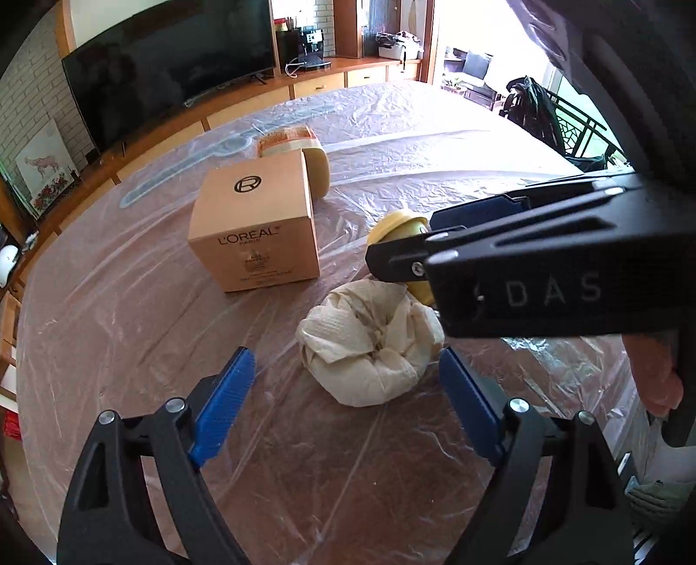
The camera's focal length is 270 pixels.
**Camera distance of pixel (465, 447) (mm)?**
93 millimeters

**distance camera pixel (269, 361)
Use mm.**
117 millimeters

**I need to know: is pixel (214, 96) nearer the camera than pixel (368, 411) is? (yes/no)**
No

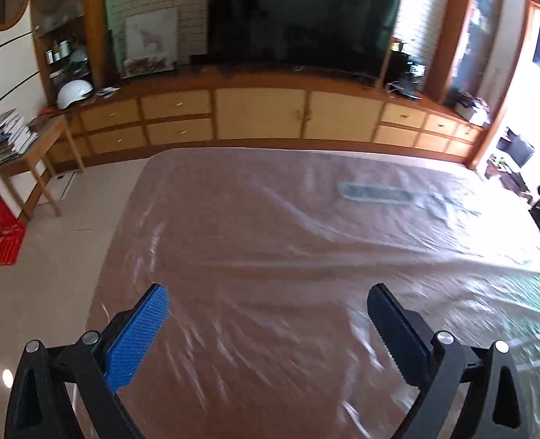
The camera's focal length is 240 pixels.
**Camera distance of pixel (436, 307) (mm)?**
160 millimeters

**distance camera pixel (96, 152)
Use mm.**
1327 millimeters

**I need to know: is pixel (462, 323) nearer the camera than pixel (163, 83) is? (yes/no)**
Yes

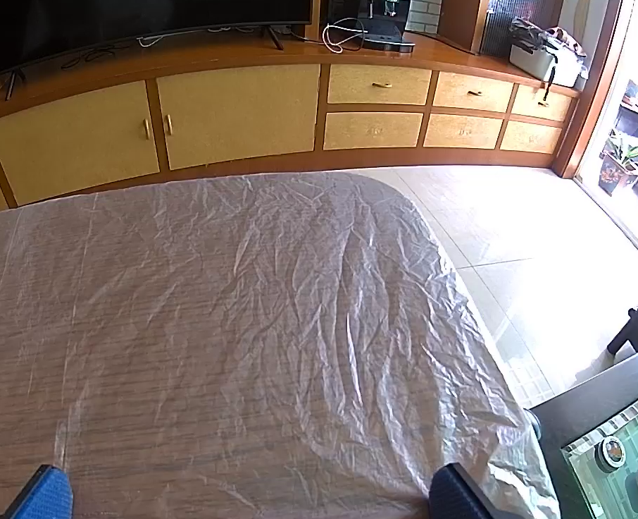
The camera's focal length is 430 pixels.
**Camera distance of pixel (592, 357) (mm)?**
1186 millimeters

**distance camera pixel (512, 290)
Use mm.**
1349 millimeters

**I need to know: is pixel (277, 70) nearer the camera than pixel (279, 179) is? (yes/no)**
No

